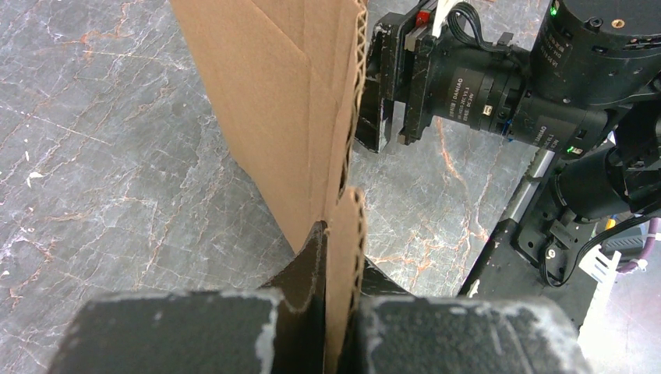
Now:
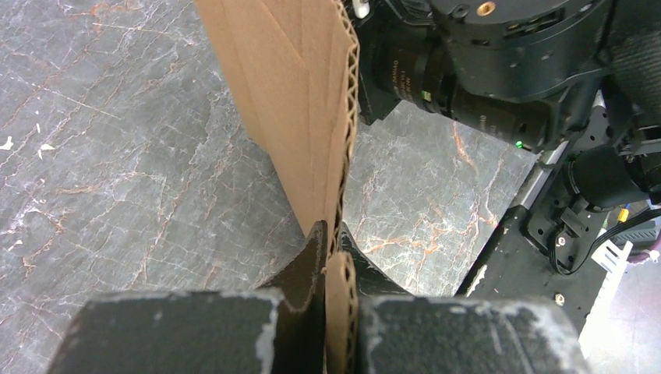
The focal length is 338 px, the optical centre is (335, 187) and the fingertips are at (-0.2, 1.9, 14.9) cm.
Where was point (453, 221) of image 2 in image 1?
[444, 237]
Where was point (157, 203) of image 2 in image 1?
[148, 228]
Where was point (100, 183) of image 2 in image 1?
[90, 210]
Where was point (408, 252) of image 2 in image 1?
[400, 270]
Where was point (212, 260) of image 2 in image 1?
[204, 284]
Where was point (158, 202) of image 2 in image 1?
[149, 227]
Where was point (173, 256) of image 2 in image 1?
[165, 282]
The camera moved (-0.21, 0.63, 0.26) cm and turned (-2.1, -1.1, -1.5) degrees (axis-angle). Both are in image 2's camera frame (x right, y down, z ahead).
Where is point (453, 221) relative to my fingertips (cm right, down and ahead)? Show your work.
Same point in image 1: (444, 237)
Lens distortion: small
With the camera's turn undone = (444, 237) rotated by (2.1, 1.1, 1.5) degrees = (449, 228)
Parallax in y = 228 - 221 = 7 px, too small to triangulate
Estimated depth ~ 31.8 cm
Right of the camera = (x - centre x) * depth / focal length = (453 - 335) * 31.8 / 338 = 11.1 cm
Down from the camera = (y - centre y) * depth / focal length = (221 - 187) * 31.8 / 338 = 3.2 cm
From the fingertips = (right, down, depth) - fingertips = (11.1, 3.2, 31.8) - (-0.2, 1.9, 14.9) = (11.3, 1.3, 16.9) cm
Is that point where the fingertips would close? no
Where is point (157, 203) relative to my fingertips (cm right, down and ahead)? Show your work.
Same point in image 1: (148, 228)
Lens distortion: small
With the camera's turn undone = (148, 228) rotated by (2.1, 1.1, 1.5) degrees = (156, 210)
Parallax in y = 210 - 203 = 7 px, too small to triangulate
Estimated depth ~ 26.3 cm
Right of the camera ~ -14.0 cm
Down from the camera ~ 1.2 cm
From the fingertips = (right, down, depth) - fingertips = (-14.0, 1.2, 26.3) - (-0.2, 1.9, 14.9) = (-13.8, -0.7, 11.4) cm
Is that point where the fingertips would close? no
